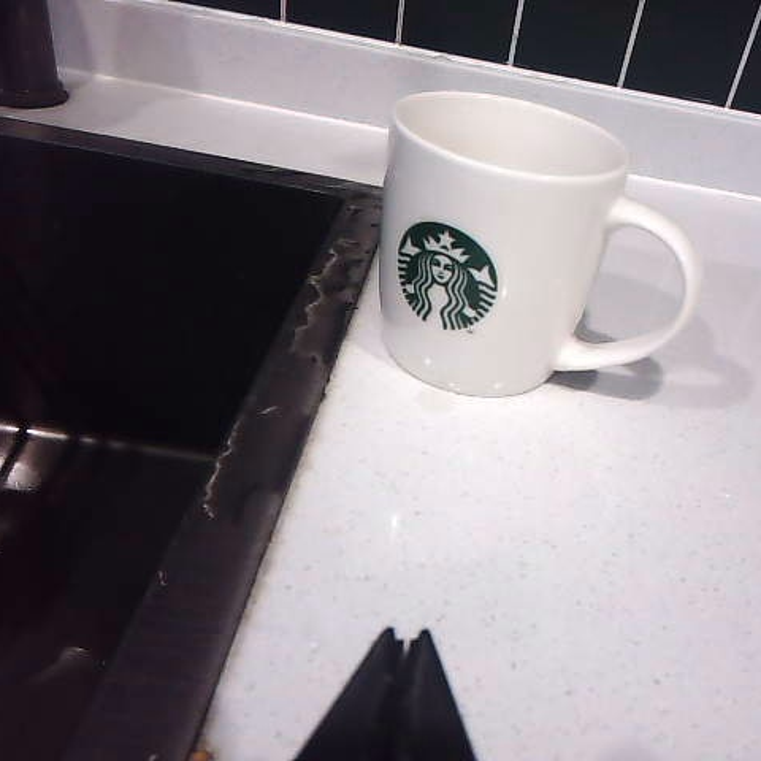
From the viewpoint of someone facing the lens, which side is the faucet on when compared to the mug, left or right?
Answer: right
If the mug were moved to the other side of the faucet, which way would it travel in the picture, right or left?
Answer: left
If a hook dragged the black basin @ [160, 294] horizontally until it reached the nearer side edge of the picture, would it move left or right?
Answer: left
